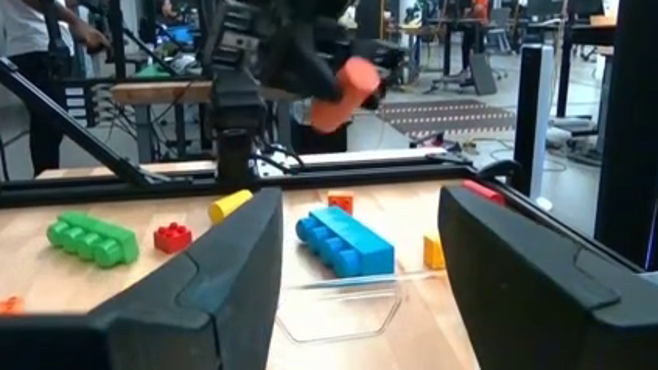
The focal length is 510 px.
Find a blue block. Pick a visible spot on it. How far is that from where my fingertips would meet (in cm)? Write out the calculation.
Where the fingertips would meet: pixel (361, 218), depth ≈ 10.9 cm
Blue block: pixel (353, 251), depth ≈ 51.1 cm
Ahead = object depth - fingertip depth = 51.1 - 10.9 = 40.2 cm
Right of the fingertips ≈ 3.1 cm
Down from the fingertips ≈ 10.1 cm
Total distance = √(ahead² + right² + down²) = √(40.2² + 3.1² + 10.1²) = 41.6 cm
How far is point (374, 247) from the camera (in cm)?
50.8
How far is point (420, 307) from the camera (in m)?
0.453
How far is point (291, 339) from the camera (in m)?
0.412
